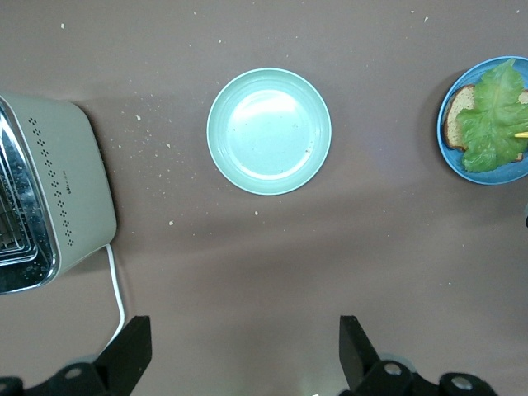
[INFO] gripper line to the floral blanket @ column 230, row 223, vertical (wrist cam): can't see any floral blanket
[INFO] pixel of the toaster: column 50, row 190
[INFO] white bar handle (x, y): no white bar handle in view
